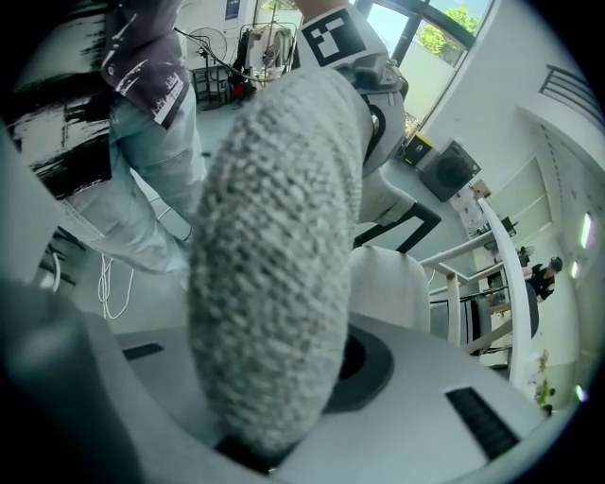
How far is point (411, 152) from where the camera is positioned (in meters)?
1.969

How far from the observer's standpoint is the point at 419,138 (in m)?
1.702

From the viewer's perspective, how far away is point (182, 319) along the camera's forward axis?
0.585 meters
